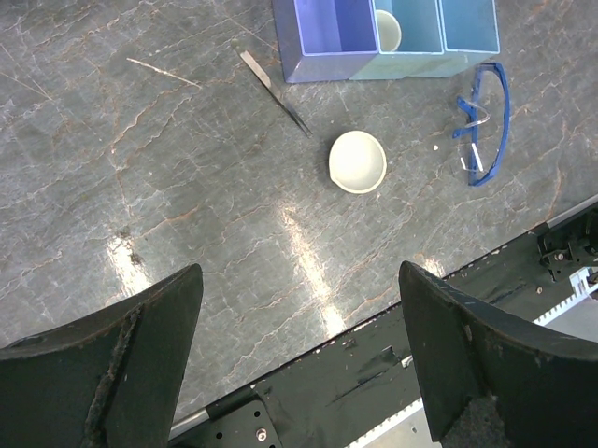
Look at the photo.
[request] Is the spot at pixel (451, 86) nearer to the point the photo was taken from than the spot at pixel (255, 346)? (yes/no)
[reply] No.
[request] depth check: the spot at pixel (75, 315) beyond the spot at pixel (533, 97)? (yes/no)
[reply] No.
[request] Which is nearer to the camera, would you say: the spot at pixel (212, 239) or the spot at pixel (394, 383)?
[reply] It looks like the spot at pixel (212, 239) is nearer.
